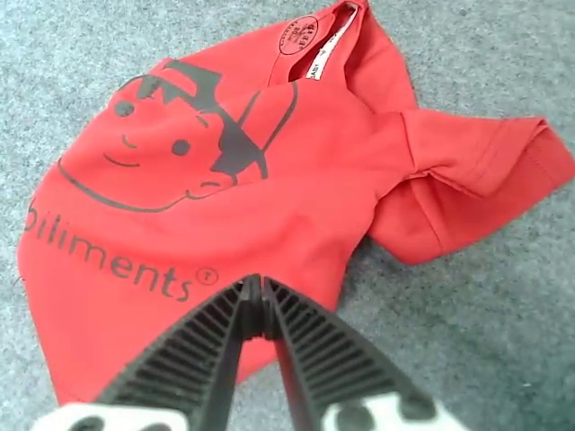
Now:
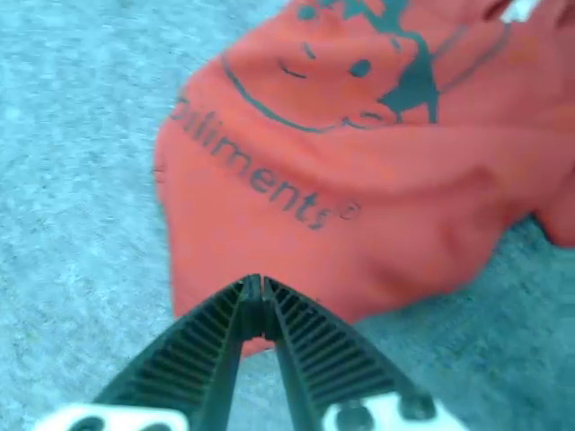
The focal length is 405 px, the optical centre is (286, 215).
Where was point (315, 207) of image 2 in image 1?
[177, 281]
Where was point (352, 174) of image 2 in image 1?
[199, 243]
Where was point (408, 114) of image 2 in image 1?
[242, 175]
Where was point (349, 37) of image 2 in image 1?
[166, 122]
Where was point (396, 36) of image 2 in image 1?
[206, 113]
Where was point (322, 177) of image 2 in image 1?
[173, 251]
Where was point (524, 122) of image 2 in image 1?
[340, 161]
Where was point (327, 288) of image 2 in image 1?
hidden
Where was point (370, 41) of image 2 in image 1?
[184, 122]
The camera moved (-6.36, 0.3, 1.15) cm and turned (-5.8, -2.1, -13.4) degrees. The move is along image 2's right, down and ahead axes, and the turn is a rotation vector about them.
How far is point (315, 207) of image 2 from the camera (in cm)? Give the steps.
Match in image 1: (177, 281)
Lens distortion: small
Corrected for the turn = (177, 281) rotated by (5.8, 2.1, 13.4) degrees = (186, 215)
Disparity in x = 186 - 315 = -129 px
Pixels from centre = 186 - 286 = -100 px
Depth = (focal length * move right - pixels from centre * move ahead) / disparity = (405 * (-6.36) - (-100) * 1.15) / (-129) = (-2575.8 - (-115)) / (-129) = -2460.8 / (-129) = 19.1 cm
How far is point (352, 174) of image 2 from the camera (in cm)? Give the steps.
Match in image 1: (199, 243)
Lens distortion: small
Corrected for the turn = (199, 243) rotated by (5.8, 2.1, 13.4) degrees = (215, 183)
Disparity in x = 215 - 352 = -137 px
Pixels from centre = 215 - 286 = -71 px
Depth = (focal length * move right - pixels from centre * move ahead) / disparity = (405 * (-6.36) - (-71) * 1.15) / (-137) = (-2575.8 - (-81.65)) / (-137) = -2494.15 / (-137) = 18.2 cm
